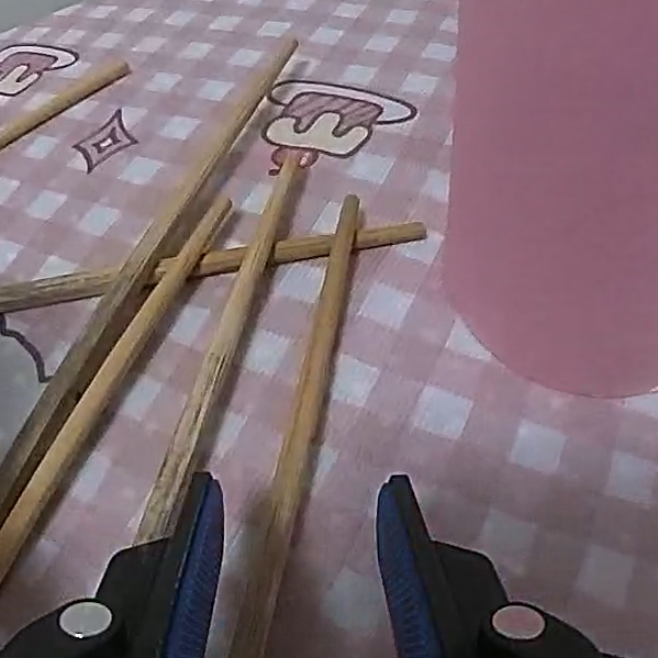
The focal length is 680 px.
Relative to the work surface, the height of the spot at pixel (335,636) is 0 millimetres.
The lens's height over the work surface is 142 millimetres.
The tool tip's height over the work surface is 16 millimetres.
